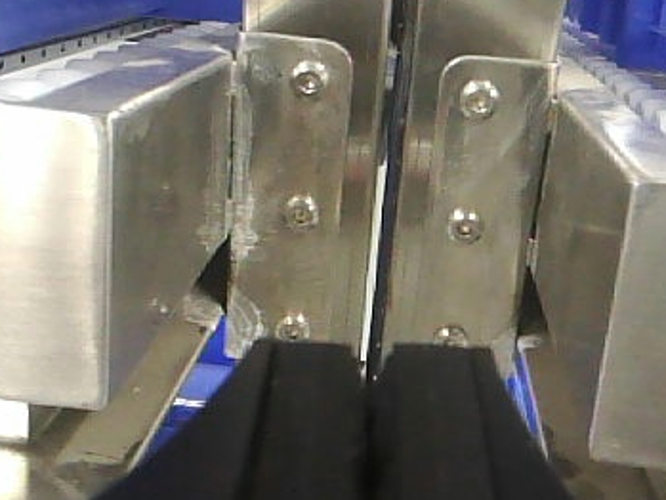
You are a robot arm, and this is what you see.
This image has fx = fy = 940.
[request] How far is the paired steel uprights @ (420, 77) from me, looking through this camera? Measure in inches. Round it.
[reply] 12 in.
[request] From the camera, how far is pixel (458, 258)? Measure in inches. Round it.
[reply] 13 in.
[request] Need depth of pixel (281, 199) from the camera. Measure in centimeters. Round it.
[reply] 33 cm.
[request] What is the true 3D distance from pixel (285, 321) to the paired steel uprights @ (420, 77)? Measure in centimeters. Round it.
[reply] 10 cm.
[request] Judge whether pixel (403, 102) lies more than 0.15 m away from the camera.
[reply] Yep.
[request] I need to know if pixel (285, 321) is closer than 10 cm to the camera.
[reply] Nope.
